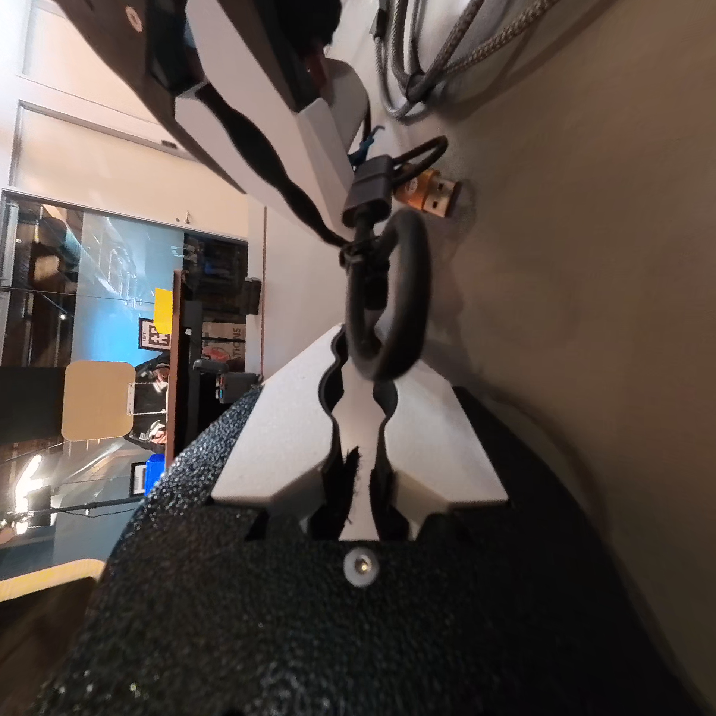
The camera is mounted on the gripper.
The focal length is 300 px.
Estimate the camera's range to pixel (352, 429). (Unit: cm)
19.1 cm

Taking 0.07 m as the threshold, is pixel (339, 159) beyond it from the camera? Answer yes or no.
Yes

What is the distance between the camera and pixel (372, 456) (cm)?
17.0 cm

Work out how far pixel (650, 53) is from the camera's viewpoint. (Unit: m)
0.071 m

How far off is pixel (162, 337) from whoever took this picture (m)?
2.371 m

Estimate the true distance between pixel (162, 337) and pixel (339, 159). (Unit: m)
2.726 m

